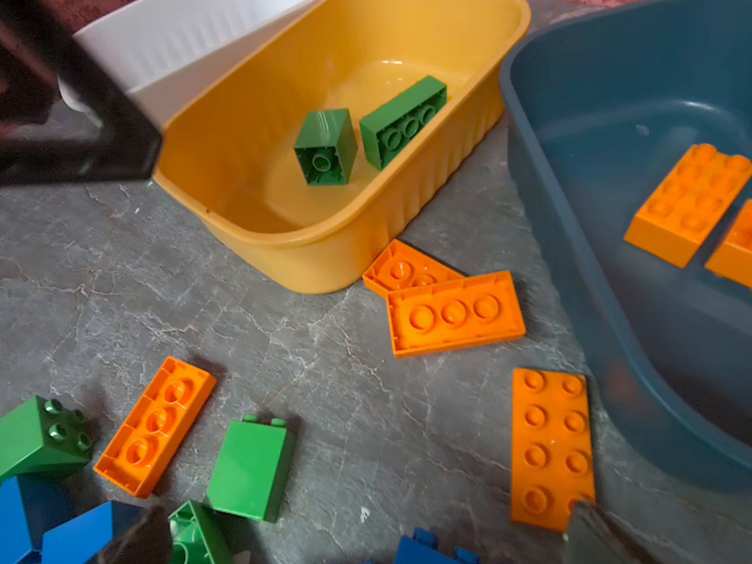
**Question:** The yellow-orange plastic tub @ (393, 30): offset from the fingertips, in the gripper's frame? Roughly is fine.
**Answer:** right by 1 in, up by 5 in, forward by 13 in

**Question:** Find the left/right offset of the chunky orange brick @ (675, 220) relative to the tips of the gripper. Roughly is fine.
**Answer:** right by 6 in

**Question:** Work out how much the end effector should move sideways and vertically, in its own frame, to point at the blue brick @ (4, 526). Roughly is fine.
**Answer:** left by 6 in, down by 3 in

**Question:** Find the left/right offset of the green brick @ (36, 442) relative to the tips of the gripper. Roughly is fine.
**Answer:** left by 6 in

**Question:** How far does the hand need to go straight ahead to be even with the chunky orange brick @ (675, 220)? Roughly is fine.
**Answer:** ~5 in

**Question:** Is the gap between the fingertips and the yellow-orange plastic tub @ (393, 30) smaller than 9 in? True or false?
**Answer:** false

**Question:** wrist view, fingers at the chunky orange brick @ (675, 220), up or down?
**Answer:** up

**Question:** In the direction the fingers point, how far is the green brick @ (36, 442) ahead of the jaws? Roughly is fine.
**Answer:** ~3 in

